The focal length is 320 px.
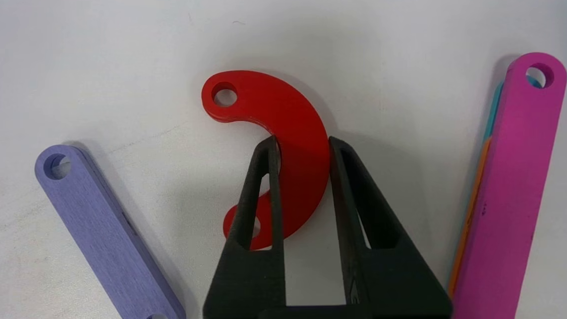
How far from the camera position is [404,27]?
0.131m

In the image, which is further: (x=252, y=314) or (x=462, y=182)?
(x=462, y=182)

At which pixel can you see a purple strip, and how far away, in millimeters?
[107, 239], 118 millimeters

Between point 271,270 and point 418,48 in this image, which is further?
point 418,48

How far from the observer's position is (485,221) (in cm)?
11.2

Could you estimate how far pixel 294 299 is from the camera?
121 mm

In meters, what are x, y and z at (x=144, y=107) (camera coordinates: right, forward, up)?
(-0.057, 0.130, 0.021)

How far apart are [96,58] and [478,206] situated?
0.160 metres

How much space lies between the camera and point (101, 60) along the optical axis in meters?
0.133

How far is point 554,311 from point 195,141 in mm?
149

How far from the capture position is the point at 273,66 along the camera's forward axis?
0.131 meters

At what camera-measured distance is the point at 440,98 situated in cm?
12.7

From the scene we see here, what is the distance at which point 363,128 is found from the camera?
0.127 meters

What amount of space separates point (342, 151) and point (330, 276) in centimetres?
4.8

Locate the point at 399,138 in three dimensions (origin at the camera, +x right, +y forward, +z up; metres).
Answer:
(0.046, 0.126, 0.008)

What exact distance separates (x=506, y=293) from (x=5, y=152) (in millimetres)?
198

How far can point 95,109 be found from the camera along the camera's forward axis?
0.428 ft

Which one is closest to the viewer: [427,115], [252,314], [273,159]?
[252,314]
